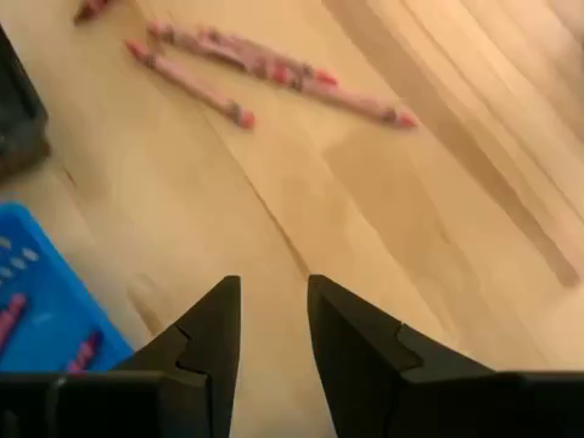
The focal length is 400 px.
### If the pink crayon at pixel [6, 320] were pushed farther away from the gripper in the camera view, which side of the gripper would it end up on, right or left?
Left

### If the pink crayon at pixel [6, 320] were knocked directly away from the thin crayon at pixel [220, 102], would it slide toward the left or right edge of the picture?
Left

